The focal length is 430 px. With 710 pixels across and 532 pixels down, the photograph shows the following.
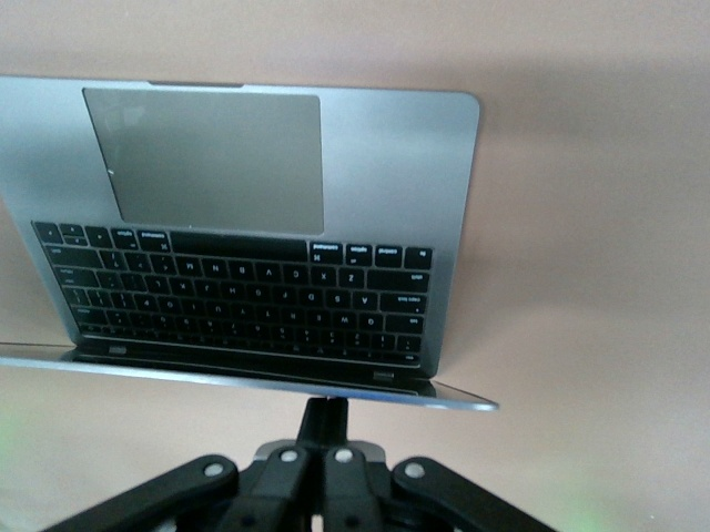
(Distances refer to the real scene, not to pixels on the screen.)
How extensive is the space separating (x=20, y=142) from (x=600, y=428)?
472 millimetres

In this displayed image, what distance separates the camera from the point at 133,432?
0.43 m

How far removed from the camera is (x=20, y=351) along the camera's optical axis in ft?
1.20

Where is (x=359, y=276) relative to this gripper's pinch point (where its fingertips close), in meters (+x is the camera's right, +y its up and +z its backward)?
(0.012, 0.054, -0.123)

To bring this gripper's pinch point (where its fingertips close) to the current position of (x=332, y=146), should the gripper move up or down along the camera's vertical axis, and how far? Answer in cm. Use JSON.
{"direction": "up", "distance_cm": 12.8}

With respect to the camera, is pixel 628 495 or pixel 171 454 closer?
pixel 628 495

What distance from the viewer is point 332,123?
0.774ft

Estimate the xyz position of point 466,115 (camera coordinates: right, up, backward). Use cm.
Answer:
(5.8, 8.1, -22.7)

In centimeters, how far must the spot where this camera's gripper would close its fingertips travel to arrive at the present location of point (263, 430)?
27.0

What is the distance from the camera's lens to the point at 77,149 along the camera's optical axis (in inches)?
10.33

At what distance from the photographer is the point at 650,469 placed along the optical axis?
0.38m

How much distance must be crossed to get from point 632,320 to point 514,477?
0.20 metres

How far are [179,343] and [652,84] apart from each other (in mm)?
354

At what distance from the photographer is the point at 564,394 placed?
33.6cm

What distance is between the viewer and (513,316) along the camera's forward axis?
30.1 cm

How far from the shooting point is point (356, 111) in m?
0.23

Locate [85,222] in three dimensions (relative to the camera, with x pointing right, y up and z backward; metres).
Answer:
(-0.185, 0.031, -0.290)

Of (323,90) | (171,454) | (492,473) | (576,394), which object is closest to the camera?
(323,90)

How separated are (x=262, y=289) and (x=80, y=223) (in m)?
0.13

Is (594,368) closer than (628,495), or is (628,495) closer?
(594,368)

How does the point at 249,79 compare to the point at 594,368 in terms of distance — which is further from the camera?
the point at 594,368

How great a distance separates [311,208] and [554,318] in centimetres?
18.4

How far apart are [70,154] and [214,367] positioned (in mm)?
179

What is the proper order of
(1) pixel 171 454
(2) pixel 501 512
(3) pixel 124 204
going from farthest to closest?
(1) pixel 171 454
(3) pixel 124 204
(2) pixel 501 512

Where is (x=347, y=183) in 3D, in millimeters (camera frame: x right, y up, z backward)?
(-6, 50, -253)

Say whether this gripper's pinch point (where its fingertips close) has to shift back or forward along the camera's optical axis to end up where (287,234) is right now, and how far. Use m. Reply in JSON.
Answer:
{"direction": "forward", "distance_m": 0.112}

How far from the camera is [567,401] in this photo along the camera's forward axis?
340mm
